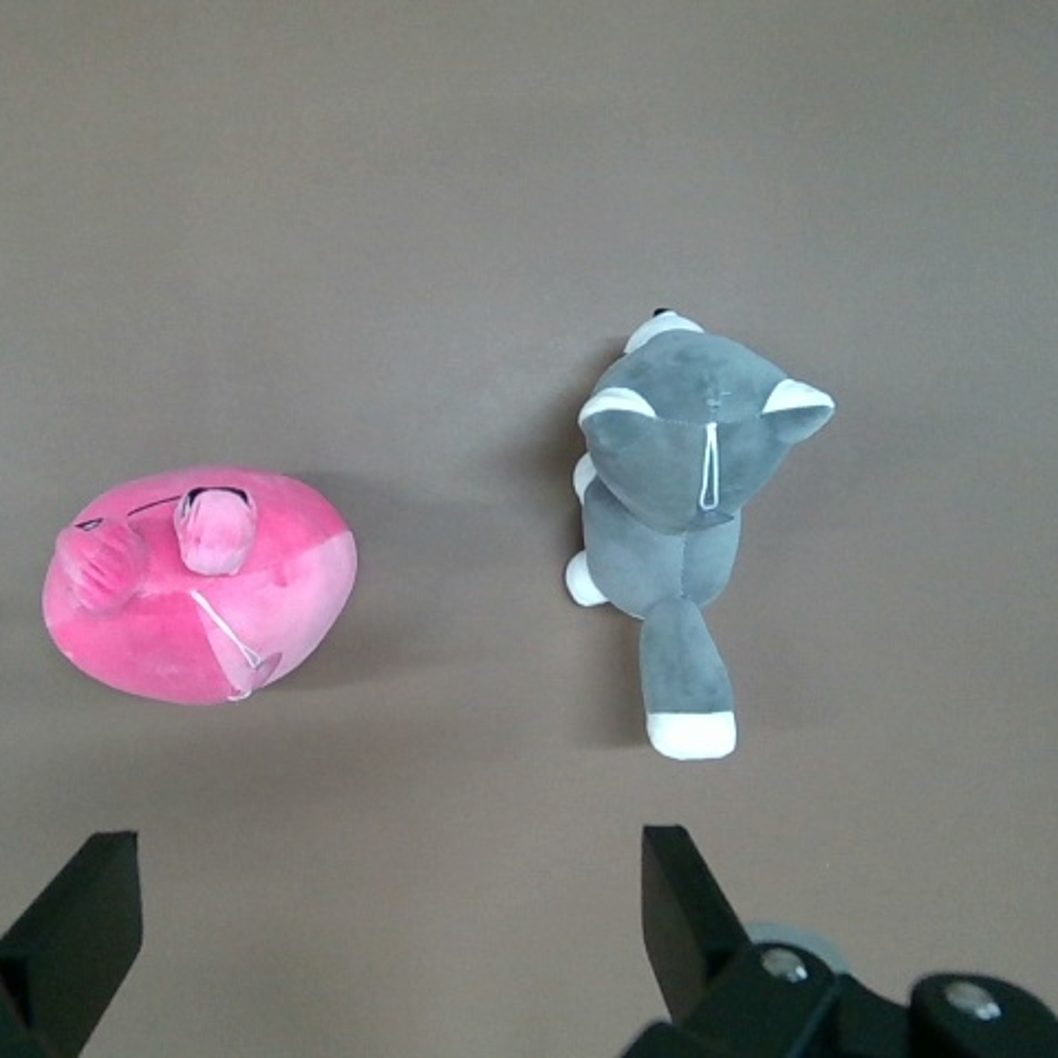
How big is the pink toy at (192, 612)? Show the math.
True span ~ 14.5 cm
Endpoints: (175, 701), (222, 465)
Apparent span = sqrt((222 - 175)**2 + (701 - 465)**2) = 241 px
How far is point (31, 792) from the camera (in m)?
0.615
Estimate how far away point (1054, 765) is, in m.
0.627
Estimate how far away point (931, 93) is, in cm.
60.0
